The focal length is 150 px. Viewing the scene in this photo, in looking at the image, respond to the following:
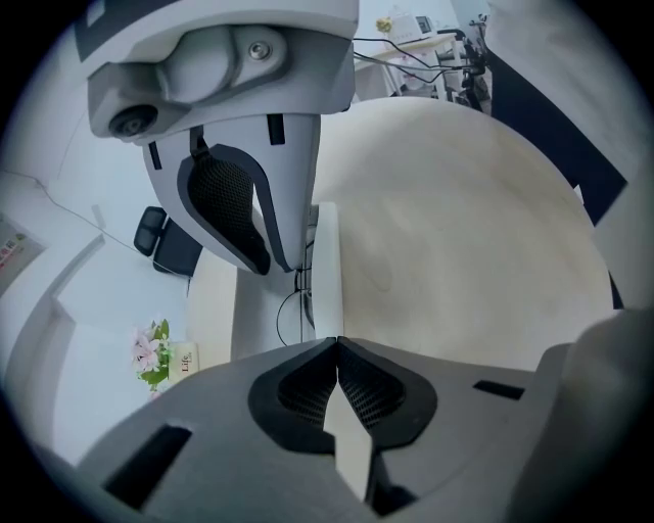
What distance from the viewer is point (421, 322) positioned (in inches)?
3.49

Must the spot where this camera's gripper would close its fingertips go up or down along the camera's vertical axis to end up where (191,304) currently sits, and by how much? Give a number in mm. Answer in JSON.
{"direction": "down", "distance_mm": 109}

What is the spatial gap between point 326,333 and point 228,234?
105mm

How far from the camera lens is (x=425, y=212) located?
0.111 metres

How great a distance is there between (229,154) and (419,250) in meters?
0.137

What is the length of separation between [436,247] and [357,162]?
0.495 feet

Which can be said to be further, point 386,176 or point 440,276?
point 386,176

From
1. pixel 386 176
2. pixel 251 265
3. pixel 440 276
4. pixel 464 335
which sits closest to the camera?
pixel 464 335

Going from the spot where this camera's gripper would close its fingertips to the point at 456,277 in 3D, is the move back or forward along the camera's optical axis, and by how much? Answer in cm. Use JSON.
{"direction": "back", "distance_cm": 2.5}

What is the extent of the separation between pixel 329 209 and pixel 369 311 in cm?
10.4

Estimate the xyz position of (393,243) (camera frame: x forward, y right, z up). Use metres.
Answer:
(0.119, 0.051, 0.014)

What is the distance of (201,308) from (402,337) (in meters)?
0.490

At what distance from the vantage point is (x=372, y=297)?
114mm

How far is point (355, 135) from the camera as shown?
212 millimetres

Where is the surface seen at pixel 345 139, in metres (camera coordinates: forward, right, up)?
(0.223, 0.027, 0.208)

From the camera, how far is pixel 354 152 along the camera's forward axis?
0.193m

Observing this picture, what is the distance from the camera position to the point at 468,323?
72 mm

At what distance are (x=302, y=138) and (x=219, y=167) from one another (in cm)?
8.2

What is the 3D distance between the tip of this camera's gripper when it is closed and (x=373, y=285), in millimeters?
43

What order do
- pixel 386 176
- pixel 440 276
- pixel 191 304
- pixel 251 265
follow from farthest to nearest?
pixel 191 304, pixel 386 176, pixel 251 265, pixel 440 276

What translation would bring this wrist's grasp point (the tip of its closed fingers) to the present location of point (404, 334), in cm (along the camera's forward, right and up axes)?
(-1.8, 4.1, 0.4)

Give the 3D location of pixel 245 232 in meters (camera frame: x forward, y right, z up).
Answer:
(0.115, -0.068, 0.023)

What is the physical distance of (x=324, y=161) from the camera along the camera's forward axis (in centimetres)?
22.8

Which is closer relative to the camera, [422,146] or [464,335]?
[464,335]

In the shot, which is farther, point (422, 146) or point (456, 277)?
point (422, 146)

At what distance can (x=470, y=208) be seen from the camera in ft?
0.297

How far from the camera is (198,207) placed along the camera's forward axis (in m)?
0.088
